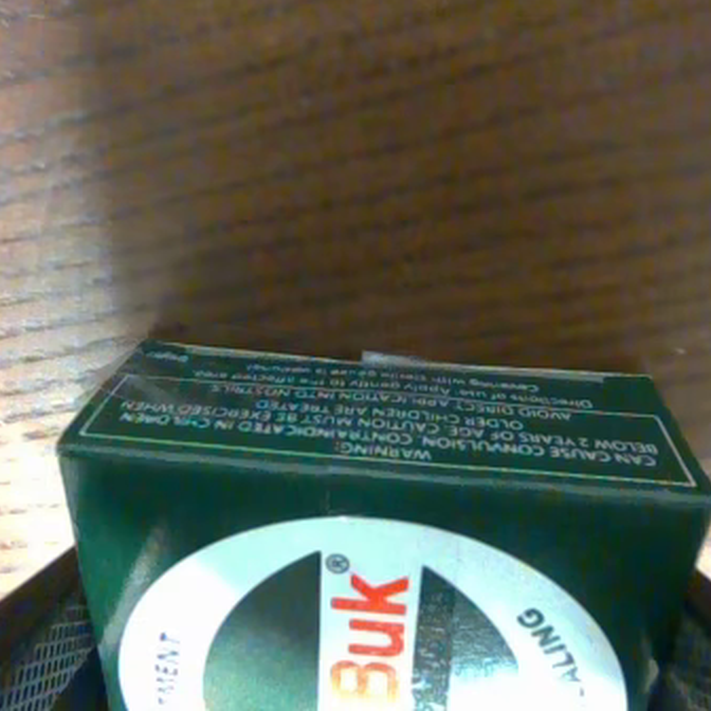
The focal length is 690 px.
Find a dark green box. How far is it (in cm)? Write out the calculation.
Position in the image: (386, 534)
Endpoints: (75, 526), (707, 526)
Apparent span = 707 − 75 = 632 px
True span ≈ 6.1 cm
Depth = focal length × true span ÷ apparent span = 690 × 6.1 ÷ 632 = 6.7 cm
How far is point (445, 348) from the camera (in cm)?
8.4
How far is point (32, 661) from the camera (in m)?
0.064
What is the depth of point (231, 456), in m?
0.065
